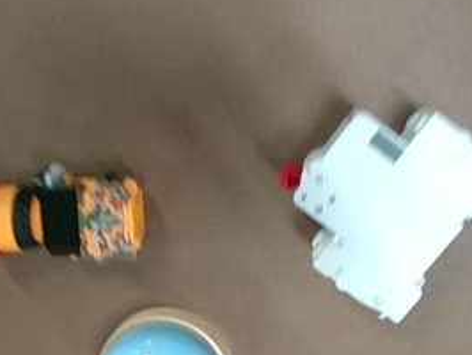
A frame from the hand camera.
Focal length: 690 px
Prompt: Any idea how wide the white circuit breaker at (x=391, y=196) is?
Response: 7.7 centimetres, roughly.

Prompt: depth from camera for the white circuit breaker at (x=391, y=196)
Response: Estimated at 26.8 centimetres.

